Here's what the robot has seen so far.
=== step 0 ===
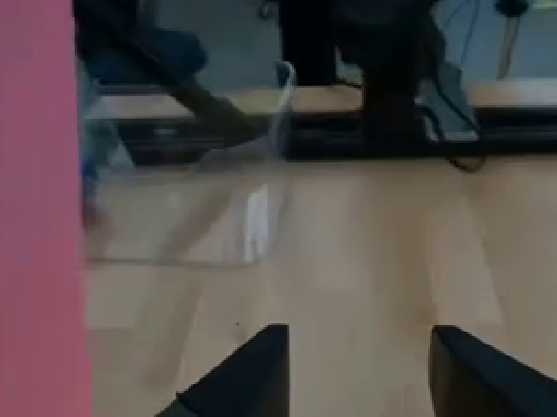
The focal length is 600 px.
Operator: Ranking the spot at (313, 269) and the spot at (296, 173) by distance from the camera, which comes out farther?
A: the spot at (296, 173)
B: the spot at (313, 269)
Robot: A
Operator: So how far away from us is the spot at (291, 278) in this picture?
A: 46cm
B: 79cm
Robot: A
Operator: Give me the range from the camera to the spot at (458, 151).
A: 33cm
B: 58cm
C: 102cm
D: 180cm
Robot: B
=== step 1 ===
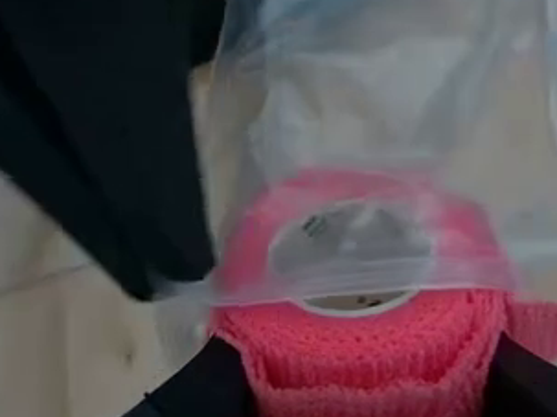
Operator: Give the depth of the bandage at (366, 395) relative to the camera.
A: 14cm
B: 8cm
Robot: B
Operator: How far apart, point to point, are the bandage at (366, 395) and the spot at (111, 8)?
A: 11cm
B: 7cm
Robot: B
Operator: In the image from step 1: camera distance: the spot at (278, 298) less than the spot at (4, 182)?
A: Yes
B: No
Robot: A
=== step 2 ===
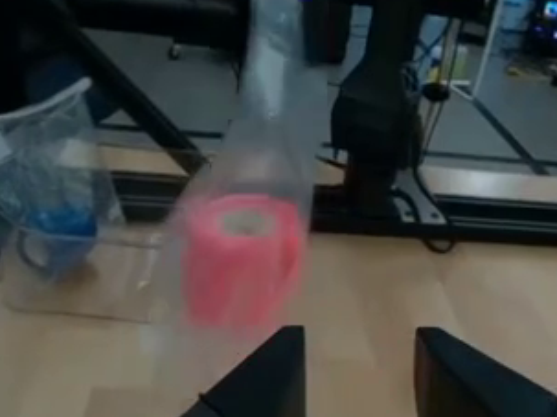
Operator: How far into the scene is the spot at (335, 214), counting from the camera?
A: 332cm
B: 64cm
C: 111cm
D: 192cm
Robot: B
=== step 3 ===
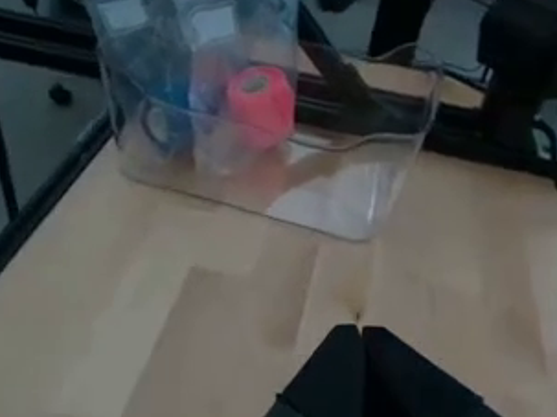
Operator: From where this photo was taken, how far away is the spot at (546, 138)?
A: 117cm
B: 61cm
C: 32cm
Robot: B
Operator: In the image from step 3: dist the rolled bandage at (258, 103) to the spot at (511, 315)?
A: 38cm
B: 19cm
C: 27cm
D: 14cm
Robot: C
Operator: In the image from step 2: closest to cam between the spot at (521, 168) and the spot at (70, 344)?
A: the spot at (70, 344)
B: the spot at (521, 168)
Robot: A
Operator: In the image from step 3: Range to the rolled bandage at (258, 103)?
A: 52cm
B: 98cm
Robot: A
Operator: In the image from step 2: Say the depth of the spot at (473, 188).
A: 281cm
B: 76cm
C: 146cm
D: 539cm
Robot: B
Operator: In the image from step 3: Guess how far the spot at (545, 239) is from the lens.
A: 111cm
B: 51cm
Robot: B
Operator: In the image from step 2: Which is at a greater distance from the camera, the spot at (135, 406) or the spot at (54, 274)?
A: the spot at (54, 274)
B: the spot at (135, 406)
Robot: A
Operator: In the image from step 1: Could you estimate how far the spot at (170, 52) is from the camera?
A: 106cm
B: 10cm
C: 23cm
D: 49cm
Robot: B
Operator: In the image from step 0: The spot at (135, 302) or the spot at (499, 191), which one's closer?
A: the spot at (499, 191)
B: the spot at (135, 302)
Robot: B
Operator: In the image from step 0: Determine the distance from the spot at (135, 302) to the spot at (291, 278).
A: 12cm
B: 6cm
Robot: A
